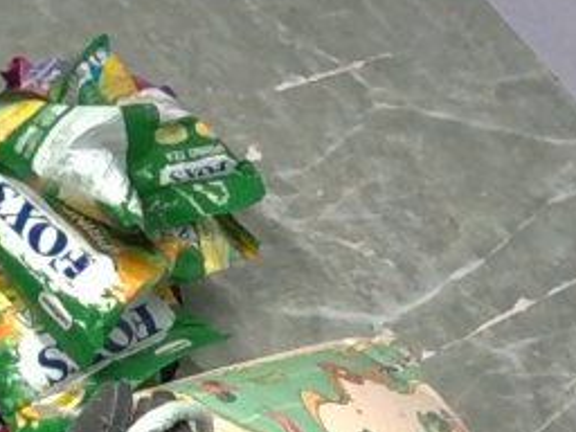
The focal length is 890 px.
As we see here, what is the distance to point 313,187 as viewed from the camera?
24.50 inches

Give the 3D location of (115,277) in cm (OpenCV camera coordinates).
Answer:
(-8.8, 3.1, 44.3)

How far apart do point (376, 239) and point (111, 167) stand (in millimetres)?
221

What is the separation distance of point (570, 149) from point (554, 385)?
0.663 feet

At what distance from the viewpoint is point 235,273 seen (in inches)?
22.35

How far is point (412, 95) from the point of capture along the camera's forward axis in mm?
695

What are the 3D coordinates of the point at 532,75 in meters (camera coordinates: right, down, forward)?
(0.189, -0.108, 0.737)

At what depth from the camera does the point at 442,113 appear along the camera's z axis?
0.691 meters

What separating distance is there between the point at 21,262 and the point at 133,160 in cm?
8.7

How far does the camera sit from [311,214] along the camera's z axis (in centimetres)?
60.8

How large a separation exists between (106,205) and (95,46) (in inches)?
5.27

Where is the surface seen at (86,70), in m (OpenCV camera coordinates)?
(-0.119, -0.085, 0.521)

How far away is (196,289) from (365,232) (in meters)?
0.127

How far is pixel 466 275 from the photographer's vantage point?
612 mm

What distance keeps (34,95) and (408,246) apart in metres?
0.267

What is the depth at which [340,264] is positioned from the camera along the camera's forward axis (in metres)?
0.592

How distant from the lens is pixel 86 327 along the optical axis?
427 mm

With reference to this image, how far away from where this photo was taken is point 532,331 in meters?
0.599
